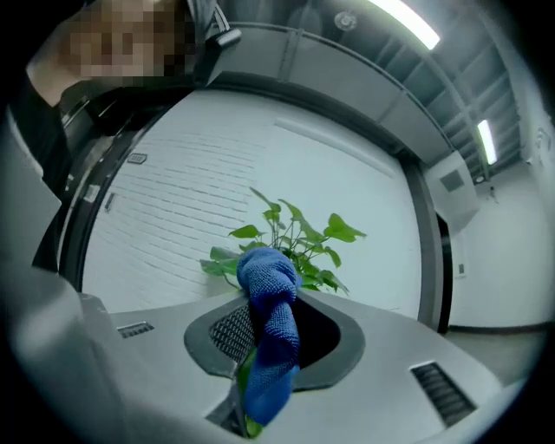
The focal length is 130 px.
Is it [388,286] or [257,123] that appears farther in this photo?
[257,123]

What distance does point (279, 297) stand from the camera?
0.078 metres

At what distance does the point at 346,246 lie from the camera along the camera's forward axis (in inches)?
39.54

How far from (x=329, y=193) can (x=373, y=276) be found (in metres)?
0.853

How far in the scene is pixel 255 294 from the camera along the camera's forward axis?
0.257 feet

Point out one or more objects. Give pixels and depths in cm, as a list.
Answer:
- blue cloth (270, 330): 6.5 cm

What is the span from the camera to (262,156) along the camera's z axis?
1.081 meters

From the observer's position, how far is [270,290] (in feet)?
0.252

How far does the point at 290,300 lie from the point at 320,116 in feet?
7.187

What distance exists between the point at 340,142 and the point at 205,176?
4.818 feet

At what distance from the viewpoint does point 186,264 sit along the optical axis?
739 millimetres

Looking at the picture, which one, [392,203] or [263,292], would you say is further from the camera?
[392,203]

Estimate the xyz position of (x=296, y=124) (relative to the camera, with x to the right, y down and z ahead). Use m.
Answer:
(0.208, -1.061, 1.225)

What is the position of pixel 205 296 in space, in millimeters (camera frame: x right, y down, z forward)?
(-457, 471, 711)

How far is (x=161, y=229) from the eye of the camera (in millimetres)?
757

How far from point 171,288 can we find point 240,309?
0.980 metres

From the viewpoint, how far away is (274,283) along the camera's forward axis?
3.10 inches

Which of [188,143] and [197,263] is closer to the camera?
[197,263]
